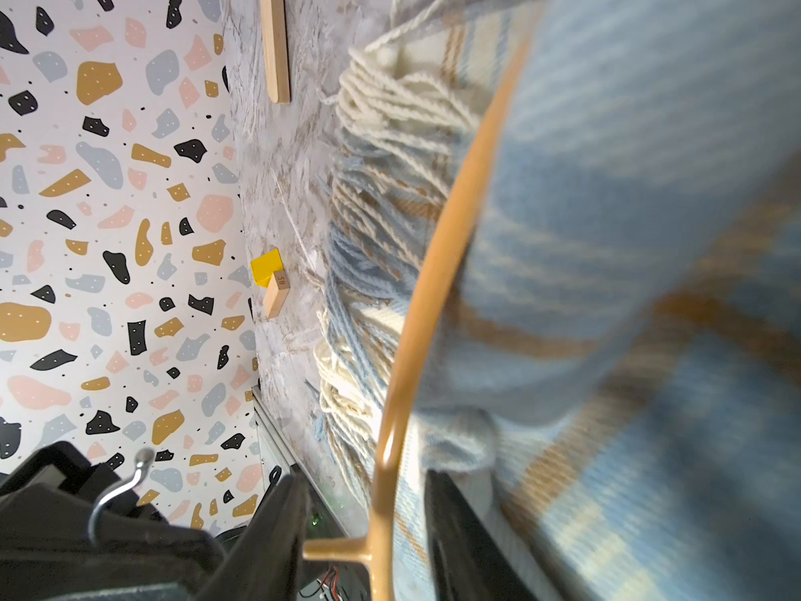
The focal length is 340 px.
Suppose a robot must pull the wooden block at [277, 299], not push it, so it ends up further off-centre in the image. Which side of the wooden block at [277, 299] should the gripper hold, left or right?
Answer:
left
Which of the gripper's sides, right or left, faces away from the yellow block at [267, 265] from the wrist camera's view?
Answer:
right
